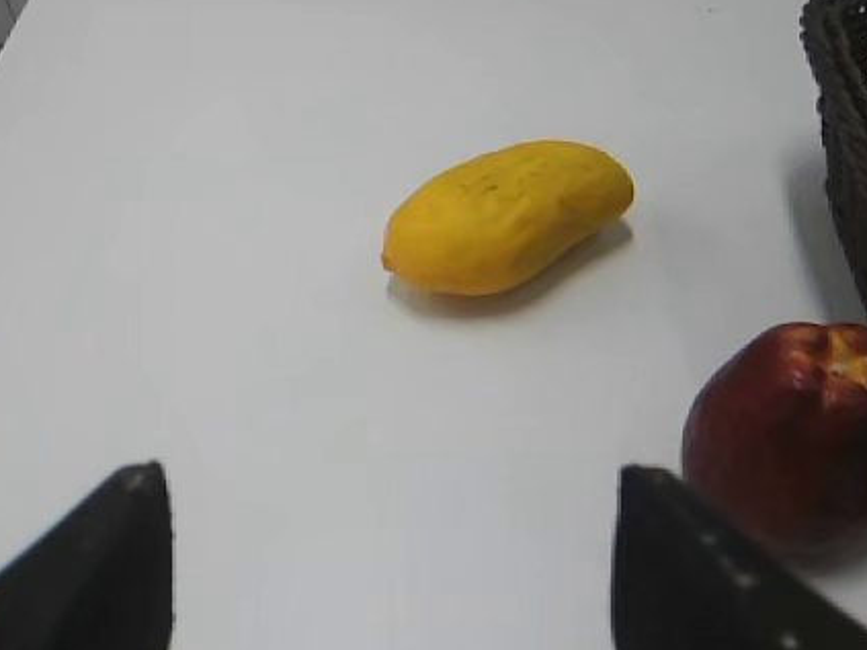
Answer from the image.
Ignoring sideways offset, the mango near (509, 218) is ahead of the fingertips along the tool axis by 0.32 metres.
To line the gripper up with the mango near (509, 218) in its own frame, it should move 0.06 metres right and 0.06 metres down.
